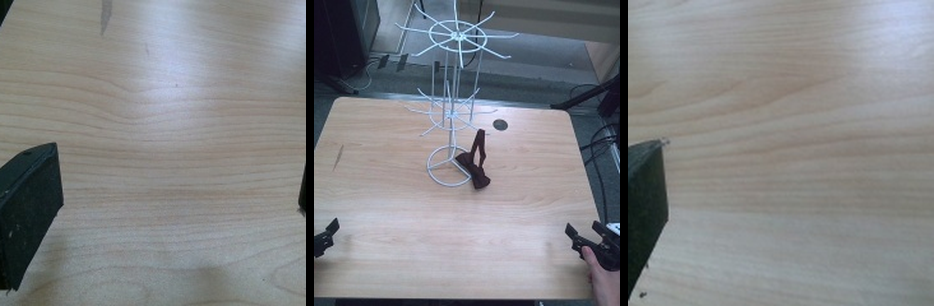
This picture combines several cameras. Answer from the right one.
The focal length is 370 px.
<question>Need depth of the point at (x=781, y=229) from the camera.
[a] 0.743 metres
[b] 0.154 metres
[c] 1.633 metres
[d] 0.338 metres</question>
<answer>b</answer>
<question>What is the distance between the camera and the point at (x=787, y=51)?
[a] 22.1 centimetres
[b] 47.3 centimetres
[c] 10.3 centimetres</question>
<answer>a</answer>
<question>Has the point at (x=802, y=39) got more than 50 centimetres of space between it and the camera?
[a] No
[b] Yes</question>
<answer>a</answer>
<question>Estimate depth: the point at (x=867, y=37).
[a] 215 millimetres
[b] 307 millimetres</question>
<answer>a</answer>
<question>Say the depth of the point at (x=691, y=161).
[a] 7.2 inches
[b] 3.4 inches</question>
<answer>a</answer>
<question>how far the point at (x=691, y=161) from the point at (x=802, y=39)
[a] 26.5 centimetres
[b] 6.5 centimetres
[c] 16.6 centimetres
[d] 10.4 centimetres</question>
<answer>d</answer>
